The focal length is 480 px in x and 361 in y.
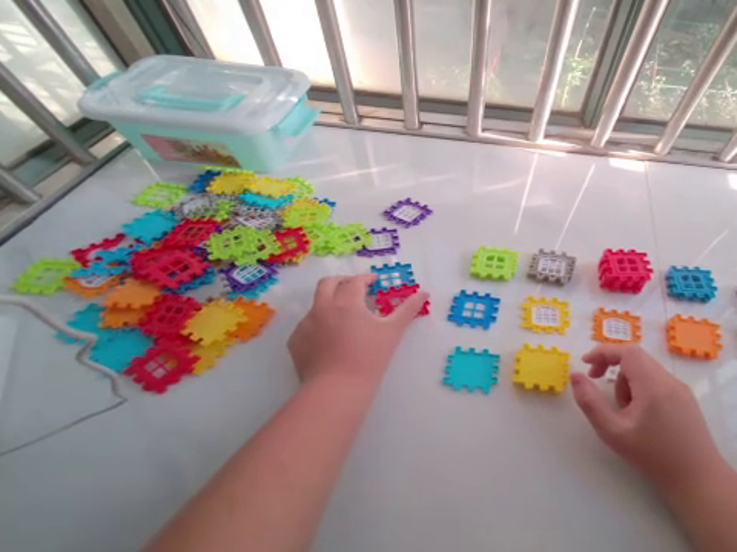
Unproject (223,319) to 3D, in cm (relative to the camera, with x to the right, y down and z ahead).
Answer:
(-13.8, 5.2, 55.9)

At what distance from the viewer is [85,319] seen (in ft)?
1.972

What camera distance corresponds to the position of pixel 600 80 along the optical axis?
0.590 meters

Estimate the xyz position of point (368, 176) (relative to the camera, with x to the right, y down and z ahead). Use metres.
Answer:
(0.000, -0.214, 0.776)

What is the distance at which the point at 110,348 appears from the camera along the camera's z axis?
0.575 metres

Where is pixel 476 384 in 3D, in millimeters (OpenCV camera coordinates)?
(108, 137, 483)

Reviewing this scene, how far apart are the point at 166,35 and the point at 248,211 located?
443mm

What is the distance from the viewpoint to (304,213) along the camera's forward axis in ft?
2.083

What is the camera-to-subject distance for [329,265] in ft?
1.944

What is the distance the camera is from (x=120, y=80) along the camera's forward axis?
68.4cm

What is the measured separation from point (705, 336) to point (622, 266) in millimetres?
125

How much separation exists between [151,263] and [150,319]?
0.083m

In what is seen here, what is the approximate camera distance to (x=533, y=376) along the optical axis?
0.457 meters

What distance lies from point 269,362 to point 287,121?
1.263ft

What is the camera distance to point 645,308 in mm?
499

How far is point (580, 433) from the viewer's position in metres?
0.450

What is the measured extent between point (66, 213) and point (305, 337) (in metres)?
0.436
